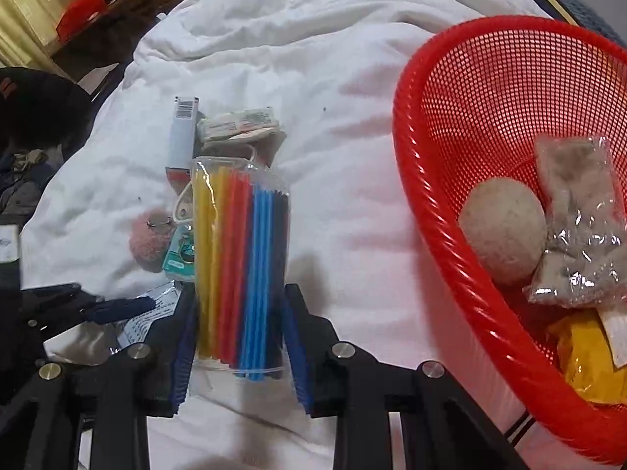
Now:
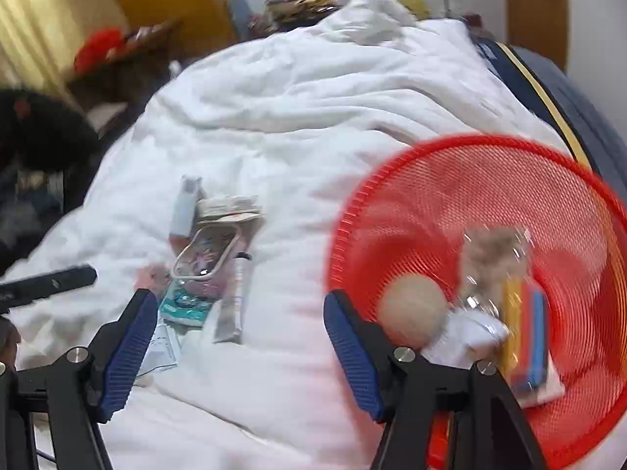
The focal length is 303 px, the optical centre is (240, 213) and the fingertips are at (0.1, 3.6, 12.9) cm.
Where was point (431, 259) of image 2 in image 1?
[500, 169]
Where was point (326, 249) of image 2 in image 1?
[380, 151]
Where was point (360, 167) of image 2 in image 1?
[395, 57]
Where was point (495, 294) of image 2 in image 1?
[596, 213]
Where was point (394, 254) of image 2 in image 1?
[458, 161]
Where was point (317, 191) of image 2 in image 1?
[348, 87]
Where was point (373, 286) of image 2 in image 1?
[449, 198]
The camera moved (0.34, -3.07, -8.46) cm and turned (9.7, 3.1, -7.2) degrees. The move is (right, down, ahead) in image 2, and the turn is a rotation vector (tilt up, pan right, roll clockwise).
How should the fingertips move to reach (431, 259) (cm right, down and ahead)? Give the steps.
In image 1: (500, 169)
Lens distortion: too large to triangulate
Estimated depth ≈ 29.0 cm
Right of the camera ≈ 21.5 cm
Down from the camera ≈ 5.2 cm
Offset = (right, down, depth) − fingertips = (21.5, 5.2, 29.0) − (0.1, 3.6, 12.9) = (21.4, 1.6, 16.1) cm
Between the fingers? no
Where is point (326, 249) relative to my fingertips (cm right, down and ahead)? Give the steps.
In image 1: (380, 151)
Lens distortion: too large to triangulate
Estimated depth ≈ 29.1 cm
Right of the camera ≈ 8.5 cm
Down from the camera ≈ 3.6 cm
Offset = (right, down, depth) − fingertips = (8.5, 3.6, 29.1) − (0.1, 3.6, 12.9) = (8.4, 0.0, 16.2) cm
Between the fingers? no
